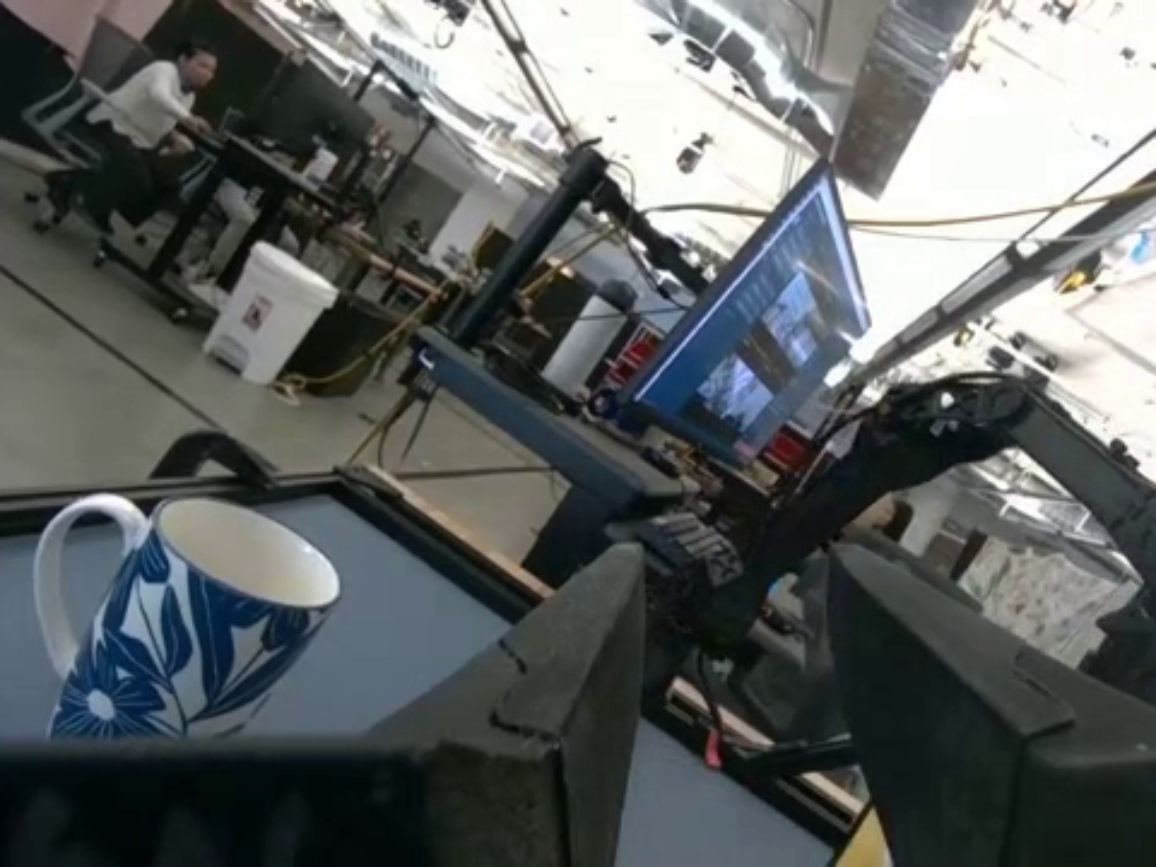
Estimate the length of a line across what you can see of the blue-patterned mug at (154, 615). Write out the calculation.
Real size ≈ 11.0 cm
Opposite edges: (39, 615), (326, 615)
Apparent size = 326 − 39 = 287 px
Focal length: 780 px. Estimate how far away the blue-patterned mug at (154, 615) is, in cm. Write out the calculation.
Distance from the camera = focal length × real size ÷ apparent size = 780 × 11.0 ÷ 287 = 29.9 cm
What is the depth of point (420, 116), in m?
4.614
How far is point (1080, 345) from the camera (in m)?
4.400
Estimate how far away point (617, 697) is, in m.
0.081
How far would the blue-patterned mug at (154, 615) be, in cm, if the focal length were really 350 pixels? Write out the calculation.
Distance from the camera = focal length × real size ÷ apparent size = 350 × 11.0 ÷ 287 = 13.4 cm
